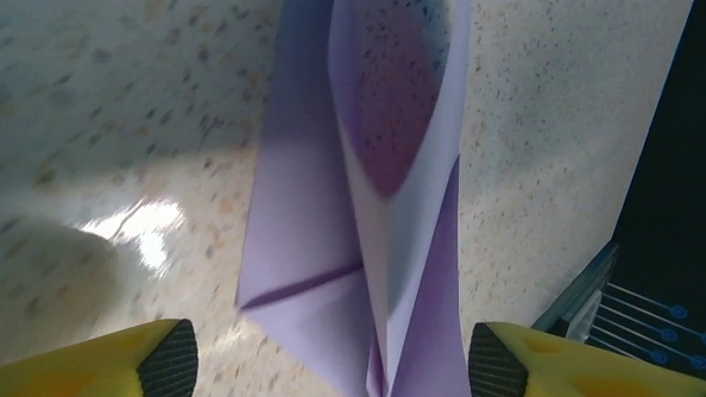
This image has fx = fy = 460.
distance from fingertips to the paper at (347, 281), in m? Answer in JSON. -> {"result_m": 0.068}
